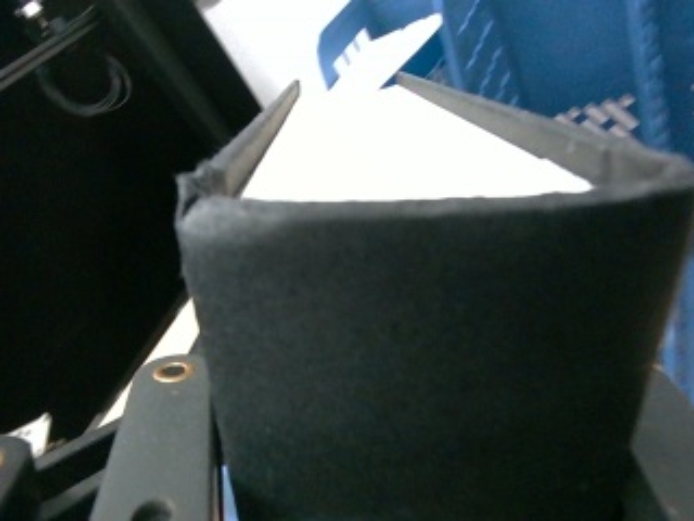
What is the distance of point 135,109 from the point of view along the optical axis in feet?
5.270

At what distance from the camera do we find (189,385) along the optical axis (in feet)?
0.246

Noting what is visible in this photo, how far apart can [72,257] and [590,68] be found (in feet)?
5.018

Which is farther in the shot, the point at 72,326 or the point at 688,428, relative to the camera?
the point at 72,326

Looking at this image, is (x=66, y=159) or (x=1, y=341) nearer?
(x=1, y=341)

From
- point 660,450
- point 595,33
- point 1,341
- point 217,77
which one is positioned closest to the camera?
point 660,450

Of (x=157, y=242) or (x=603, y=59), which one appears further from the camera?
(x=157, y=242)

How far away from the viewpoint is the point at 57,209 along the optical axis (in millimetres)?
1400

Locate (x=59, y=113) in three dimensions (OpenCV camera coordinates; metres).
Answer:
(-0.888, -0.452, 1.411)

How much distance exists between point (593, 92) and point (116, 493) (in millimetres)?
364

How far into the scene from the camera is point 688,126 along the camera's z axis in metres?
0.300

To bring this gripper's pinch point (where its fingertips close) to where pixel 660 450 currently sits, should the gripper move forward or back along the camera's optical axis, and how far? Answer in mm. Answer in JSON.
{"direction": "back", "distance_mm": 49}

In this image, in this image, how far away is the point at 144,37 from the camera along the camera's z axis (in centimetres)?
149.2

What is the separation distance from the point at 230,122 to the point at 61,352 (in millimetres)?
967

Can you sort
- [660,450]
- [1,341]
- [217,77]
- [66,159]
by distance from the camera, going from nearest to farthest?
[660,450] < [1,341] < [66,159] < [217,77]

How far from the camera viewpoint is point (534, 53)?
32.1cm

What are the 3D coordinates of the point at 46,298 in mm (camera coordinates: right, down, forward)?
(-910, 115, 1384)

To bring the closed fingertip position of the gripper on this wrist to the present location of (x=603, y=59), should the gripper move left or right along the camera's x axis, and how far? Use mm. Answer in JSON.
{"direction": "right", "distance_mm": 162}

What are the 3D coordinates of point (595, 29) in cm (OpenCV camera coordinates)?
(15.4, -14.4, 29.8)

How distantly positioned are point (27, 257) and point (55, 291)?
0.133m

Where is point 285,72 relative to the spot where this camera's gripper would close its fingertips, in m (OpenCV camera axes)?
(-0.221, -0.662, 1.522)

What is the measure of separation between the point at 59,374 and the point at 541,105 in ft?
5.155

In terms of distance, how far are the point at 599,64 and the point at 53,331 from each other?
156.5 centimetres

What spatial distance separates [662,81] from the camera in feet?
0.938

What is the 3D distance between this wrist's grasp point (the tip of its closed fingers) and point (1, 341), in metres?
1.543

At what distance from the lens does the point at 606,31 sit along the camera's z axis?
0.297 m

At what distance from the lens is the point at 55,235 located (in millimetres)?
1398
